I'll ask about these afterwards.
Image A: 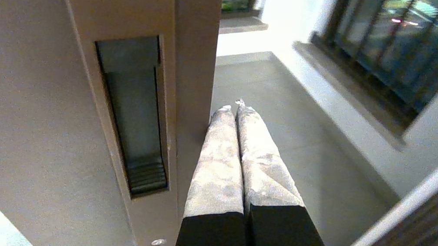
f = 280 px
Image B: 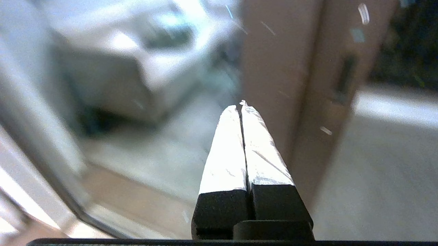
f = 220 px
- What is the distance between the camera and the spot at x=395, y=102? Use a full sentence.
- From the viewpoint of this photo, the spot at x=395, y=102 is 1.82 meters away.
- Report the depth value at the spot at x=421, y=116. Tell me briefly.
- The spot at x=421, y=116 sits 1.74 meters from the camera.
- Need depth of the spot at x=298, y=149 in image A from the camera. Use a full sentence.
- The distance from the camera to the spot at x=298, y=149 in image A is 1.57 meters.
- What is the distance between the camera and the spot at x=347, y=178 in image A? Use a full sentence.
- The camera is separated from the spot at x=347, y=178 in image A by 1.47 meters.
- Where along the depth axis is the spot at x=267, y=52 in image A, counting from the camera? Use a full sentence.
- The z-distance from the camera to the spot at x=267, y=52 in image A is 2.17 meters.
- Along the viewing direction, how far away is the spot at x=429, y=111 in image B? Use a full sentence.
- The range from the camera to the spot at x=429, y=111 in image B is 1.73 meters.
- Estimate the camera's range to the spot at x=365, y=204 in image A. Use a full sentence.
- The estimated depth of the spot at x=365, y=204 in image A from the camera is 1.37 meters.
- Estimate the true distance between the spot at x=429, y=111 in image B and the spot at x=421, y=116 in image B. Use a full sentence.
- Between the spot at x=429, y=111 in image B and the spot at x=421, y=116 in image B, the distance is 0.06 meters.
